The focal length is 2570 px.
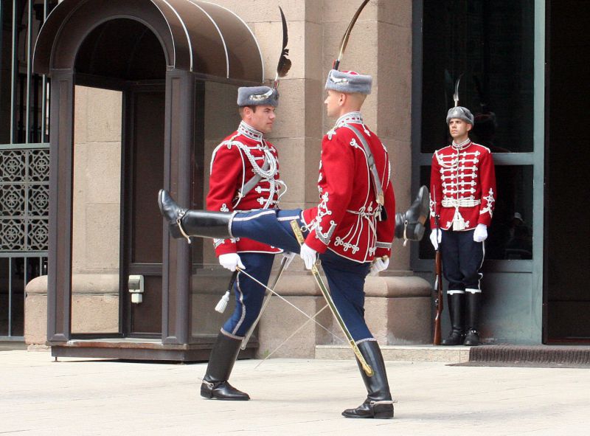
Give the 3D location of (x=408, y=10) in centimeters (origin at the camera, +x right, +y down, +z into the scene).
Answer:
(100, -184, 2280)

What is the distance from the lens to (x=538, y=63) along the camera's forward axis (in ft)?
72.6

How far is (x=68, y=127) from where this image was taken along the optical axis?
20.7 metres

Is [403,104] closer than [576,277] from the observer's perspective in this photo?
Yes

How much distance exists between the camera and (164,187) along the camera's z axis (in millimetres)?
21266

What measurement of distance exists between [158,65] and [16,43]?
77.4 inches

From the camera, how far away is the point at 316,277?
13.9 meters

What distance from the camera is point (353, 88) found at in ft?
47.3

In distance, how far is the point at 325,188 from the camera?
45.7ft

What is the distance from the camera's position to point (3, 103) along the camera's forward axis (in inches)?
985

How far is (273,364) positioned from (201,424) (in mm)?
7694

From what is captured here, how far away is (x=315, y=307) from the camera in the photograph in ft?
70.5

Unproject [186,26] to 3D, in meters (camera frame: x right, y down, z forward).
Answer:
(-0.85, -1.49, 20.02)

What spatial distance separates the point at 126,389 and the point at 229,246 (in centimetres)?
164

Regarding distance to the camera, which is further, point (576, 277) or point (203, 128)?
point (576, 277)

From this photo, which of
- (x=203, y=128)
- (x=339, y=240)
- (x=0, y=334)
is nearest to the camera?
(x=339, y=240)

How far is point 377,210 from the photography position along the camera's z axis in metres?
14.4

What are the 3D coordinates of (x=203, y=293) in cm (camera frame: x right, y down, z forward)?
(-72, 60, 2034)

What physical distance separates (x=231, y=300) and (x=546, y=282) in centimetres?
288

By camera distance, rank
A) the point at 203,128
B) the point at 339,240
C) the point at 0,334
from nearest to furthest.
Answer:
the point at 339,240, the point at 203,128, the point at 0,334

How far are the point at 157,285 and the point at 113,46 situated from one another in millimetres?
2135

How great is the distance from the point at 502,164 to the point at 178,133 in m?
3.59

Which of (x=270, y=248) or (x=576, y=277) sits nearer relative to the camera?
(x=270, y=248)
